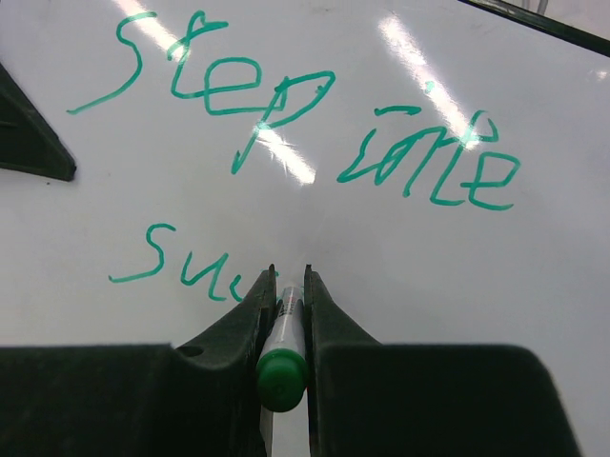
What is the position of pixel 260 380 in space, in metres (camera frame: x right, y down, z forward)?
(-0.010, 0.031, 0.077)

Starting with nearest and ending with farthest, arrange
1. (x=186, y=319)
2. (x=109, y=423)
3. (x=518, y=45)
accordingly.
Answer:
(x=109, y=423) < (x=518, y=45) < (x=186, y=319)

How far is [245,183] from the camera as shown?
196 mm

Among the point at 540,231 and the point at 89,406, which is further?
the point at 540,231

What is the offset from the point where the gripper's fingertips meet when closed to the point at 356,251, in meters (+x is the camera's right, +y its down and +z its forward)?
(0.032, -0.008, 0.048)

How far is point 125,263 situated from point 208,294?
0.050 meters

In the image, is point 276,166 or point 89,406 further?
point 276,166

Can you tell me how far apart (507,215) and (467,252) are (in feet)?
0.088

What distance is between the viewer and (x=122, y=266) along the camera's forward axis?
0.687 feet

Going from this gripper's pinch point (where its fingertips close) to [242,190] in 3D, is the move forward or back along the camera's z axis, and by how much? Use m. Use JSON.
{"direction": "forward", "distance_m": 0.048}

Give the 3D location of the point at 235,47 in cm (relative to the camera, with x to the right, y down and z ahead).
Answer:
(-3.6, -9.1, 18.4)

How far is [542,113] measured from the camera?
0.178 meters

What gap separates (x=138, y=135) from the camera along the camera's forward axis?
0.197 meters

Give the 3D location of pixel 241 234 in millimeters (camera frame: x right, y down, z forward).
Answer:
(-35, 2, 200)

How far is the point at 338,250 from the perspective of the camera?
0.198 m

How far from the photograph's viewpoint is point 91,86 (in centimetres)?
19.4

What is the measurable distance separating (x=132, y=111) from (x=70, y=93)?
0.116ft

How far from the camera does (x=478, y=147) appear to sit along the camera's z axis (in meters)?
0.183

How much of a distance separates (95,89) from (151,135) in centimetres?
3.7

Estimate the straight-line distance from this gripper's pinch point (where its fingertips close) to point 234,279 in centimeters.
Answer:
6.6

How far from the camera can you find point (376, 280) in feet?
0.650

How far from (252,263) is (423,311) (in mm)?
95

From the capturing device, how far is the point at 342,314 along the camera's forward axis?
0.336 ft

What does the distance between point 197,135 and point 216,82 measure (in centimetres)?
2.9

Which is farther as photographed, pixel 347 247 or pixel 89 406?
pixel 347 247

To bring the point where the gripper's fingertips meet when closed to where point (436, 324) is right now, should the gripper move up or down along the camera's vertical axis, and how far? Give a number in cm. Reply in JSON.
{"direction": "down", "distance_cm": 3.0}

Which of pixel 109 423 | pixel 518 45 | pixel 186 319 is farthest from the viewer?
pixel 186 319
